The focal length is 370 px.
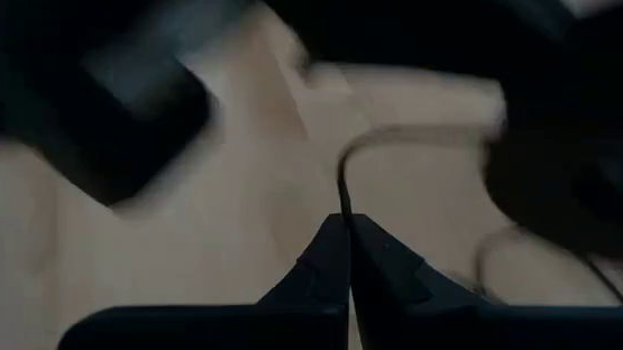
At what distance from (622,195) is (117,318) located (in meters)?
0.27

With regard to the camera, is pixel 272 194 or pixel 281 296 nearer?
pixel 281 296

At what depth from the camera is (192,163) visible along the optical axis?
253 millimetres

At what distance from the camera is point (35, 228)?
23.9 cm

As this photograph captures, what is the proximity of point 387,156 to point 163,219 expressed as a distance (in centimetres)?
15.2

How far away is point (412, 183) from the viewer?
23.0 cm

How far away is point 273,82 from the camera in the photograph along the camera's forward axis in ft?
0.93

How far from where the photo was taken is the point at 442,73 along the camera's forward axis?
0.10 m

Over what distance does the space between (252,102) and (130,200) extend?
216mm

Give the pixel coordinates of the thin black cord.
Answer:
(345, 197)

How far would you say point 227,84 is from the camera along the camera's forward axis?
0.29m

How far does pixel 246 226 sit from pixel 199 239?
1.18 inches

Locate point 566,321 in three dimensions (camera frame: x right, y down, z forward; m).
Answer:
(0.024, 0.014, 0.035)

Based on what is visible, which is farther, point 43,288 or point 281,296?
point 43,288

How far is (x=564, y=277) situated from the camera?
0.640 feet

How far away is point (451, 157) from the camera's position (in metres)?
0.24

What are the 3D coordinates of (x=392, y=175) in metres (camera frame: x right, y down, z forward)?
(0.052, 0.000, 0.234)

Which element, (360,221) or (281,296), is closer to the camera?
(281,296)
